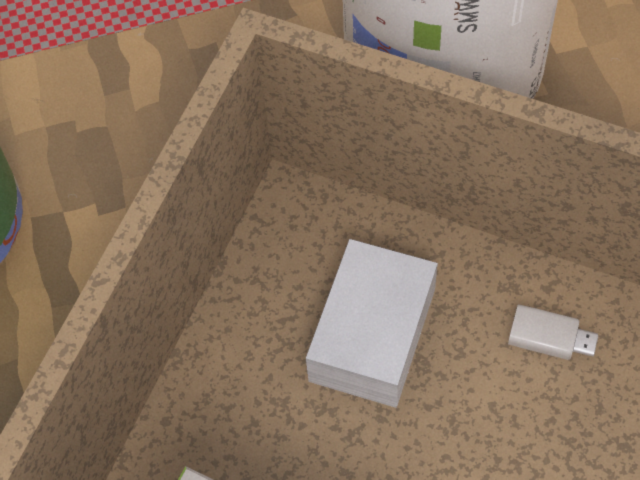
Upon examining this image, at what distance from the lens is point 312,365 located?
400mm

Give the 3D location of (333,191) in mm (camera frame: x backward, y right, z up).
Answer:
(-448, 5, 17)

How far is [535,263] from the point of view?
431 millimetres

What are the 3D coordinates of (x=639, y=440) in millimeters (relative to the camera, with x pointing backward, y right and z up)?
(-400, 100, -63)

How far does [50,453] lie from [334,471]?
0.094m

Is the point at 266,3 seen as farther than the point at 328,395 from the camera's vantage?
Yes

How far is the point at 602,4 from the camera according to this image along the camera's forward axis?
488 mm

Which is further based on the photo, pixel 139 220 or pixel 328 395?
pixel 328 395

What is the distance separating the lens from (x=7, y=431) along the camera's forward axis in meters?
0.333

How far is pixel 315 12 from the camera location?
1.614 feet

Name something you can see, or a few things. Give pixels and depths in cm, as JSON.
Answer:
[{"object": "plug", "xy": [550, 333], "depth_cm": 41.1}]

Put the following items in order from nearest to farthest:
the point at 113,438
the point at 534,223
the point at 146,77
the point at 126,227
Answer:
the point at 126,227, the point at 113,438, the point at 534,223, the point at 146,77

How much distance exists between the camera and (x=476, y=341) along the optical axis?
418 mm

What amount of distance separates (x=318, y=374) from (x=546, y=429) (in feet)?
0.244

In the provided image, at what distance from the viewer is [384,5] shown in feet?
1.321

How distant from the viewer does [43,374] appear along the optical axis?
340 millimetres

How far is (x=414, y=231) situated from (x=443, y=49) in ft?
0.216

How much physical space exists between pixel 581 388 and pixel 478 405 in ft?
0.111
